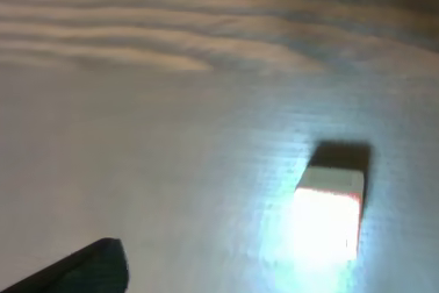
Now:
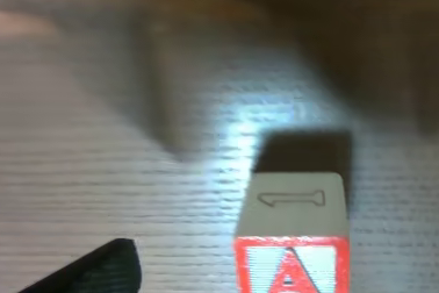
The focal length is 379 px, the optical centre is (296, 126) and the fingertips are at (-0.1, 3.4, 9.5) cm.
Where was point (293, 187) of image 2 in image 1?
[331, 178]
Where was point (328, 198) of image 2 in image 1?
[352, 180]
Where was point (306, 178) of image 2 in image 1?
[340, 173]
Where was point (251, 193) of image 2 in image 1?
[304, 180]
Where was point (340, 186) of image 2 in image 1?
[362, 181]
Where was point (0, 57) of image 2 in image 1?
[178, 81]
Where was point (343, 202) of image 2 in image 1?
[362, 192]
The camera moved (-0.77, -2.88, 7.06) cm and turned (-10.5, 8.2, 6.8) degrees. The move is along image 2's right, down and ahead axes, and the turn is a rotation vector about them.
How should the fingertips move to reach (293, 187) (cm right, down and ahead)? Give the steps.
Match in image 1: (331, 178)
Lens distortion: small
Corrected for the turn = (331, 178) rotated by (10.5, -8.2, -6.8) degrees = (278, 107)
Shift in y = 107 − 187 = -80 px
Pixels from centre = 107 − 126 = -19 px
Depth = (focal length × move down − pixels from centre × move ahead) ÷ shift = (379 × (-2.88) − (-19) × 7.06) ÷ (-80) = (-1091.52 − (-134.14)) ÷ (-80) = -957.38 ÷ (-80) = 12.0 cm
Right of the camera = (x − centre x) × depth ÷ focal length = (293 − 296) × 12.0 ÷ 379 = -0.1 cm
Down from the camera = (y − centre y) × depth ÷ focal length = (187 − 126) × 12.0 ÷ 379 = 1.9 cm
Offset = (right, down, depth) − fingertips = (-0.1, 1.9, 12.0) − (-0.1, 3.4, 9.5) = (0.0, -1.5, 2.5) cm
Between the fingers? no
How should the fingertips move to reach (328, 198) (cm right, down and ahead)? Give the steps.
Match in image 1: (352, 180)
Lens distortion: small
Corrected for the turn = (352, 180) rotated by (10.5, -8.2, -6.8) degrees = (299, 106)
Shift in y = 106 − 198 = -92 px
Pixels from centre = 106 − 126 = -20 px
Depth = (focal length × move down − pixels from centre × move ahead) ÷ shift = (379 × (-2.88) − (-20) × 7.06) ÷ (-92) = (-1091.52 − (-141.2)) ÷ (-92) = -950.32 ÷ (-92) = 10.3 cm
Right of the camera = (x − centre x) × depth ÷ focal length = (328 − 296) × 10.3 ÷ 379 = 0.9 cm
Down from the camera = (y − centre y) × depth ÷ focal length = (198 − 126) × 10.3 ÷ 379 = 2.0 cm
Offset = (right, down, depth) − fingertips = (0.9, 2.0, 10.3) − (-0.1, 3.4, 9.5) = (1.0, -1.4, 0.8) cm
Between the fingers? maybe
